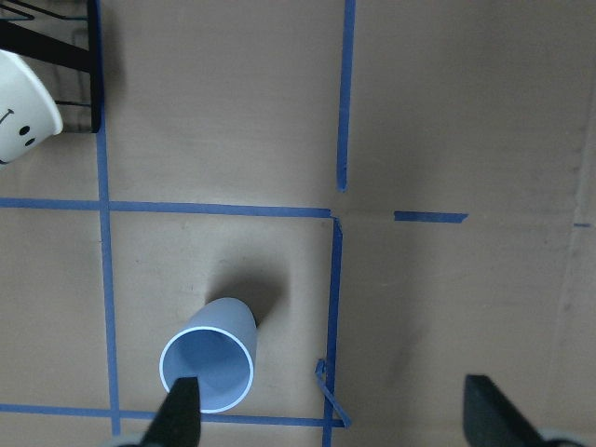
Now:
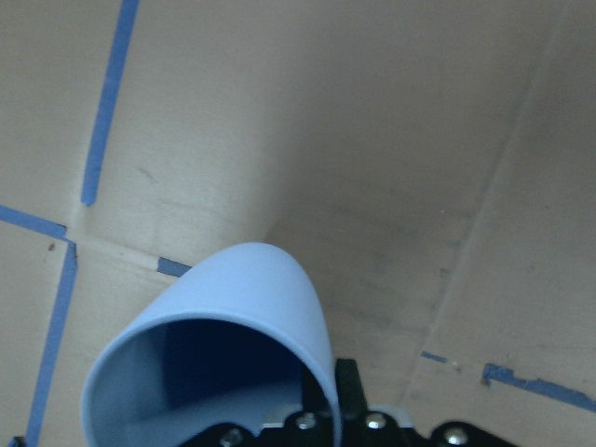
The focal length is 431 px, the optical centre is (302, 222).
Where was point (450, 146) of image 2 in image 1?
[561, 91]
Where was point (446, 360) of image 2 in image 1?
[589, 225]
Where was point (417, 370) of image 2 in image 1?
[573, 236]
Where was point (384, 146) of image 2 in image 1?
[521, 102]
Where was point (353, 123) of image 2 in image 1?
[500, 93]
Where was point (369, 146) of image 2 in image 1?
[512, 105]
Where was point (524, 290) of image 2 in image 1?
out of view
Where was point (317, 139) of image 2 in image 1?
[479, 109]
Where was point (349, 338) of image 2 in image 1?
[526, 228]
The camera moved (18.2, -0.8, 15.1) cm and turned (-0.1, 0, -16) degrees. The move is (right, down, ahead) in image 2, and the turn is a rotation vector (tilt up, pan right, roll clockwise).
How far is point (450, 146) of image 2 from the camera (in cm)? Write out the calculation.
Same point in image 1: (561, 91)
Lens distortion: small
Corrected for the turn = (561, 91) rotated by (0.1, 0, 16) degrees = (587, 167)
Parallax in x = 587 - 450 = 137 px
Pixels from centre = 587 - 302 = 285 px
Depth = (focal length · move right - pixels from centre · move ahead) / parallax = (431 · 18.2 - 285 · 15.1) / 137 = (7844.2 - 4303.5) / 137 = 3540.7 / 137 = 25.8 cm
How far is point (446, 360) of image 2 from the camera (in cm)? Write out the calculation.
Same point in image 1: (589, 225)
Lens distortion: small
Corrected for the turn = (589, 225) rotated by (0.1, 0, 16) degrees = (577, 303)
Parallax in x = 577 - 446 = 131 px
Pixels from centre = 577 - 302 = 275 px
Depth = (focal length · move right - pixels from centre · move ahead) / parallax = (431 · 18.2 - 275 · 15.1) / 131 = (7844.2 - 4152.5) / 131 = 3691.7 / 131 = 28.2 cm
